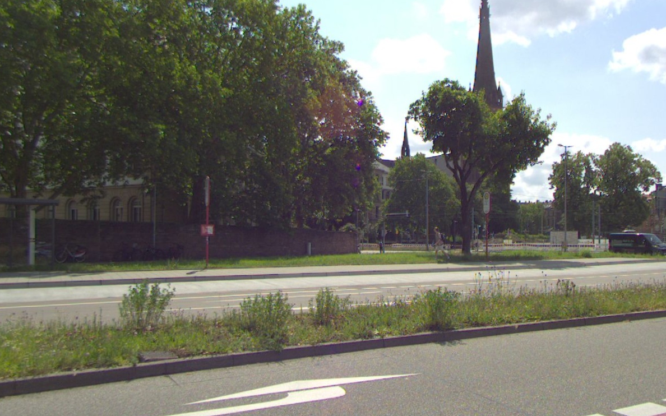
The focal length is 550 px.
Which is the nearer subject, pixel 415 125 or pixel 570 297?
pixel 570 297

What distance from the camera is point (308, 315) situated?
8.13 meters

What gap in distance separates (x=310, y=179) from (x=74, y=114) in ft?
64.8

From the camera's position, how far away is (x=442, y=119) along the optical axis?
34063mm

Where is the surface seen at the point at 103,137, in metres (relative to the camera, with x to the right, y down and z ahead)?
(-11.66, -3.42, 28.84)

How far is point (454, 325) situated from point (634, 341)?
7.91ft

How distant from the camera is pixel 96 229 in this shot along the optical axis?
31980 millimetres

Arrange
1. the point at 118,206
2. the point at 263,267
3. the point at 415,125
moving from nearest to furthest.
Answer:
the point at 263,267, the point at 415,125, the point at 118,206

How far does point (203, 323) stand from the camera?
7292 millimetres

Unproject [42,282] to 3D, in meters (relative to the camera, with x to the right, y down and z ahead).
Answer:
(-8.84, 2.20, 17.16)

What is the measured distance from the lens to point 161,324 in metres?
7.42

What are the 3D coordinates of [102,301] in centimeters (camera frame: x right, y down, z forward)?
(-518, 204, 1259)

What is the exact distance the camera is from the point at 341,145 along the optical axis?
4442 centimetres

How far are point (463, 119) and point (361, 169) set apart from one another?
16.9 m

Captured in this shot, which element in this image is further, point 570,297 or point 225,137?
point 225,137

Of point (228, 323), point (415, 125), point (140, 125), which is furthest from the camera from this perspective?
point (415, 125)

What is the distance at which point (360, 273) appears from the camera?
20.9 metres

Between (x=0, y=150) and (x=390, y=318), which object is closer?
(x=390, y=318)

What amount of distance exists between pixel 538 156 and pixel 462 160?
494 centimetres

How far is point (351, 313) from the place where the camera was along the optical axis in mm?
8248

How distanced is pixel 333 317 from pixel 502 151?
2792 cm

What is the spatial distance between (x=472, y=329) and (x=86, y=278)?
46.1 ft

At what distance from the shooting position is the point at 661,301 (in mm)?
10158
